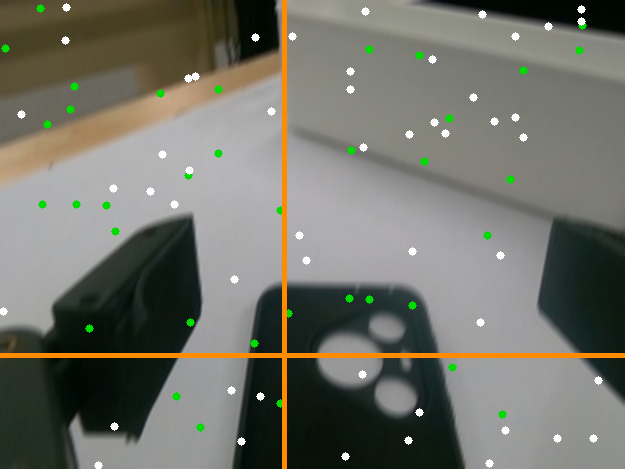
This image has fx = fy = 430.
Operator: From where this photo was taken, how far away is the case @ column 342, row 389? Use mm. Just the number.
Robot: 173
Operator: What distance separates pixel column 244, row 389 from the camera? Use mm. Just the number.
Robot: 167
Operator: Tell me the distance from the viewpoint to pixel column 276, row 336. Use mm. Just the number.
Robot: 191
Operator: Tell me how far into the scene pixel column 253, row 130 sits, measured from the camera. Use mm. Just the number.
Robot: 356
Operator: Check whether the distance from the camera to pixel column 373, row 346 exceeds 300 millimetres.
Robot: no
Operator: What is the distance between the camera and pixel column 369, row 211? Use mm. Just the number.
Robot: 272
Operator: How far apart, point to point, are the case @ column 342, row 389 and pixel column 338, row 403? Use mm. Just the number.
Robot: 6
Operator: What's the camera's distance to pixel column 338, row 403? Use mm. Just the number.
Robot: 168
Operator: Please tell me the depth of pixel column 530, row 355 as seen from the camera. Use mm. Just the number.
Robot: 191
